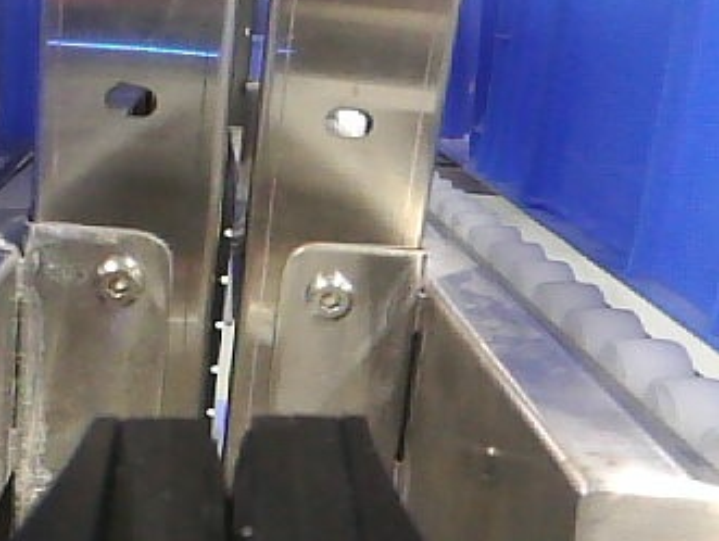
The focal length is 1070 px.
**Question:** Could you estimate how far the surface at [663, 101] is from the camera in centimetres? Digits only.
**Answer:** 39.4

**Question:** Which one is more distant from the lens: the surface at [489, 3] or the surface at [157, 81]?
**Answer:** surface at [489, 3]

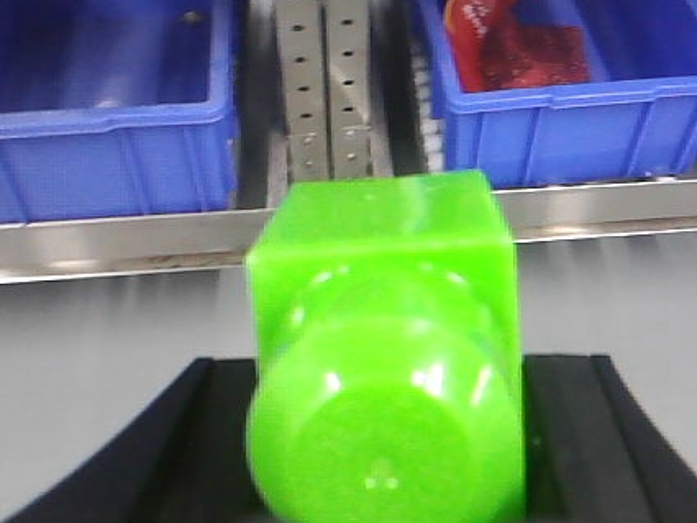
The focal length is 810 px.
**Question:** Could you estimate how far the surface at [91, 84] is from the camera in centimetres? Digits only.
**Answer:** 117.0

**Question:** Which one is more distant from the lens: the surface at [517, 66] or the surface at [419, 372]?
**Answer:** surface at [517, 66]

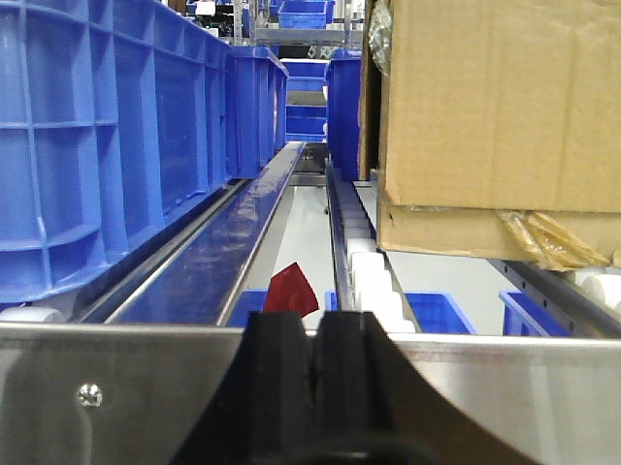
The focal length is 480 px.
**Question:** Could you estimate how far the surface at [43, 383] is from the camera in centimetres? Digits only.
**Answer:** 17.6

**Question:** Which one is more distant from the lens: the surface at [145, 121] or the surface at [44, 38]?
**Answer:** surface at [145, 121]

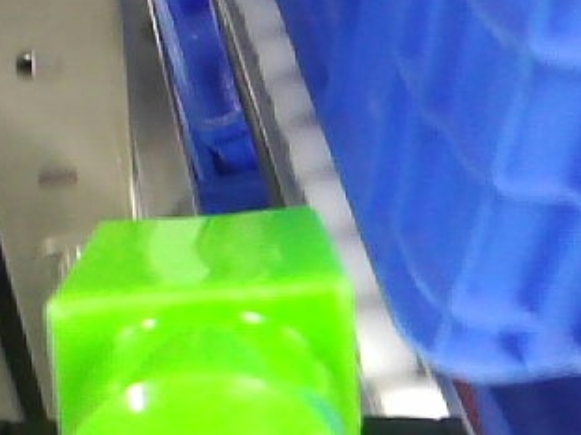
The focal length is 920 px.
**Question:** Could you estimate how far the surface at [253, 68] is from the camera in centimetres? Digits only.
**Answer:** 46.2

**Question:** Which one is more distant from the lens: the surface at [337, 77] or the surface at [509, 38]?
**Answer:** surface at [337, 77]

